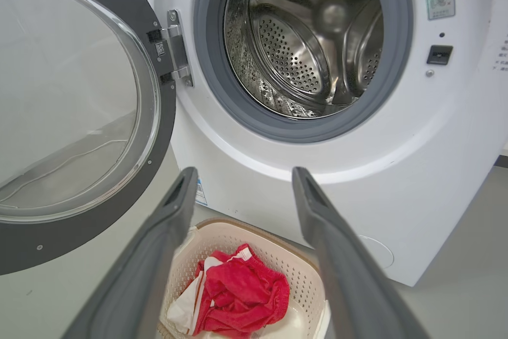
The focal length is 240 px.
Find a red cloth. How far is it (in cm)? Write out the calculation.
Position in the image: (248, 289)
Edges: (204, 286), (287, 304)
Size in pixels = sqrt((287 - 204)^2 + (304 - 286)^2) = 85 px
Actual size ≈ 16.6 cm
Distance from the camera = focal length * actual size / size in pixels = 240 * 16.6 / 85 = 46.9 cm
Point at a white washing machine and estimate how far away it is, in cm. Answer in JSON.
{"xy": [391, 78], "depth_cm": 31.7}
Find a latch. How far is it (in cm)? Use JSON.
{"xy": [170, 34], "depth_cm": 43.7}
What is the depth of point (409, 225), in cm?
41.1
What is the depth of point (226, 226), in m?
0.538
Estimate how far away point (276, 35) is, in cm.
72.9
